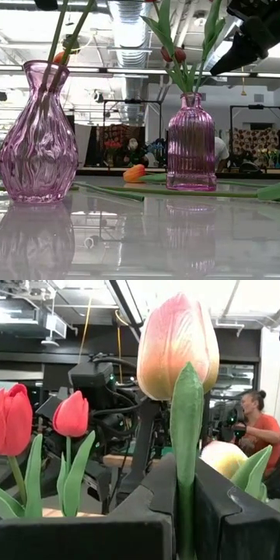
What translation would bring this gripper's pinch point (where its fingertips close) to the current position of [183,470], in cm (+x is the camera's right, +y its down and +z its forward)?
(-0.3, -0.3, -2.4)

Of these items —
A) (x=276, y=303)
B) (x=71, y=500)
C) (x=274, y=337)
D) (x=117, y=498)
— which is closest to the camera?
(x=71, y=500)

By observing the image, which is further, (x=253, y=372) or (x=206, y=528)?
(x=253, y=372)

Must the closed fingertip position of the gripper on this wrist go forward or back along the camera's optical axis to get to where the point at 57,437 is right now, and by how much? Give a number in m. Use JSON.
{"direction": "forward", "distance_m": 0.245}

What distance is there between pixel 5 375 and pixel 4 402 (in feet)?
18.45

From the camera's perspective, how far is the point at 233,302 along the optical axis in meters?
4.02

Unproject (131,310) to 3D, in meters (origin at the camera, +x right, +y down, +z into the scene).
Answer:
(-0.088, -1.247, 2.893)

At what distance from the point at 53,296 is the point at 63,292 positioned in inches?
11.46

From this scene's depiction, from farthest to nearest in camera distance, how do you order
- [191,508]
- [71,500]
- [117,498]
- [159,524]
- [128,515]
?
[117,498] → [71,500] → [191,508] → [128,515] → [159,524]

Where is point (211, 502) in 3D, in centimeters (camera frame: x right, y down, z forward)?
(1.9, 2.2, 6.4)

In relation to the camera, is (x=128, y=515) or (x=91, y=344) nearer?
(x=128, y=515)

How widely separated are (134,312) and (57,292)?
67.98 inches

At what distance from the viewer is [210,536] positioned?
0.07 meters

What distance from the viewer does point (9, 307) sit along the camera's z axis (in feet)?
13.02

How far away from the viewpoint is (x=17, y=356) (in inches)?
200.91

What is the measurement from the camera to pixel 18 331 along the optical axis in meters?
4.73

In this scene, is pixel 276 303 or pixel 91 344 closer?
pixel 276 303

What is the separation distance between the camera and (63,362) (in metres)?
5.03

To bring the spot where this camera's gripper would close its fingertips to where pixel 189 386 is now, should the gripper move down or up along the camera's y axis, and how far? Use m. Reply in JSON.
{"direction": "up", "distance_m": 0.031}

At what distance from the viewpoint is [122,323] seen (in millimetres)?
4787

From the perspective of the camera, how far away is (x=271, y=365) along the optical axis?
15.394 feet

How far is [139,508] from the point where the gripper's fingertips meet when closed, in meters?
0.05

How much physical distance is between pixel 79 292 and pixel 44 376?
1822mm

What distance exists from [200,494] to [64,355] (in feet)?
17.47

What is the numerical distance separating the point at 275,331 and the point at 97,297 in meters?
3.34

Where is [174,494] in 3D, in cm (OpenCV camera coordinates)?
(1.0, 2.1, 7.0)

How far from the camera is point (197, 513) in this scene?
0.08 metres
